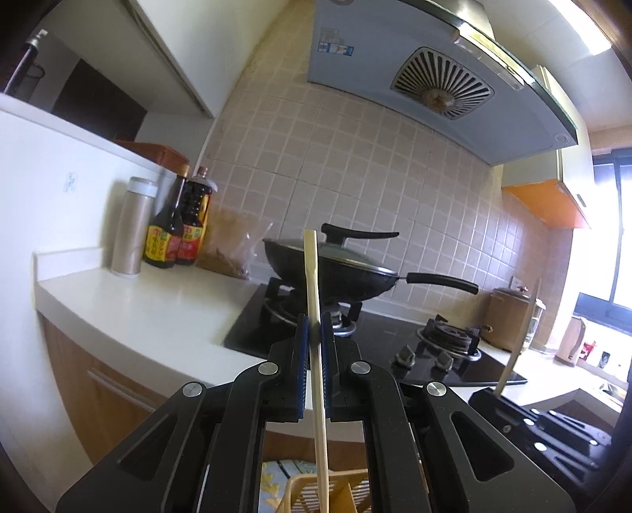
Tell me which of pixel [500, 220] and pixel [251, 343] sits nearer to the lens. Going with pixel [251, 343].
Between pixel [345, 318] and pixel [122, 225], which is at greater depth? Pixel [345, 318], it's more distant.
Pixel [361, 450] and pixel [363, 307]: which one is nearer to the camera? Pixel [361, 450], it seems.
Is pixel [385, 160] more distant from the camera than 100 cm? No
I want to know how far pixel [500, 220] is from pixel [361, 450]. (in centimetres) 111.4 cm
